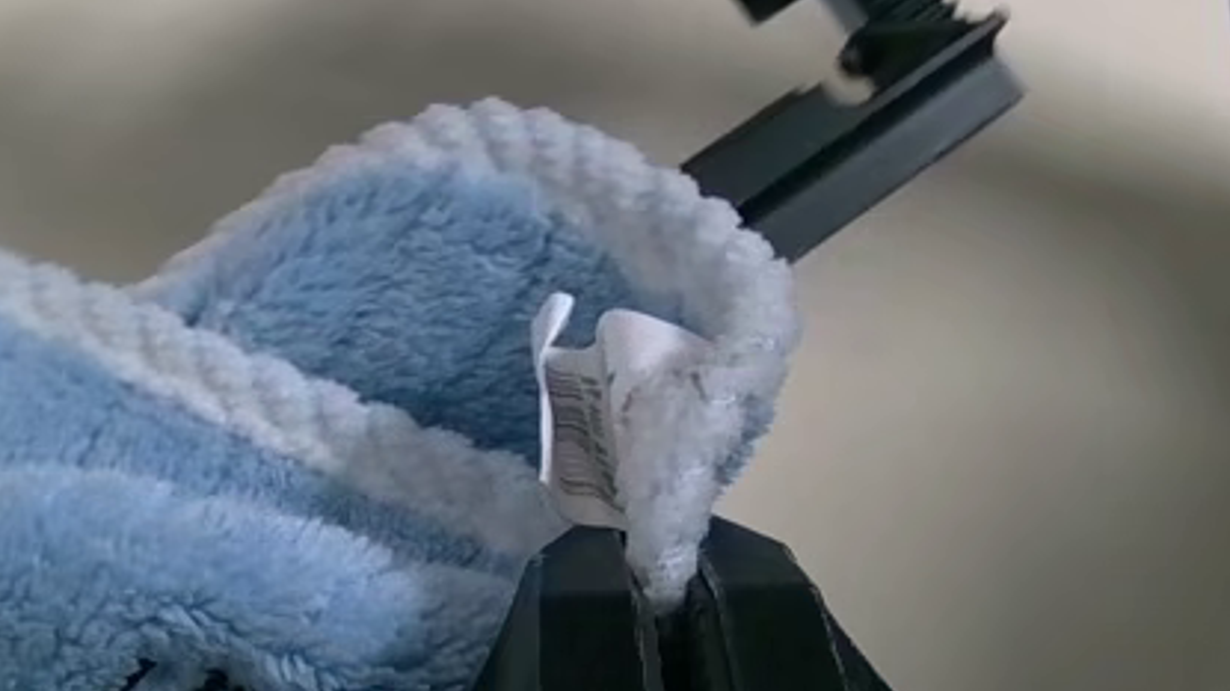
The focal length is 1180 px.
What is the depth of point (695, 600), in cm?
7.8
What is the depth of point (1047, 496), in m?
0.211
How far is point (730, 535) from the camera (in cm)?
8.7
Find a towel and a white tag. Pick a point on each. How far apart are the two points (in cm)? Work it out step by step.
Towel: pixel (45, 612), depth ≈ 9.5 cm
White tag: pixel (585, 387), depth ≈ 9.9 cm
Gap across the image ≈ 4.8 cm
Depth gap = 9.9 - 9.5 = 0.4 cm
Distance = √(gap across the image² + depth gap²) = √(4.8² + 0.4²) = 4.8 cm
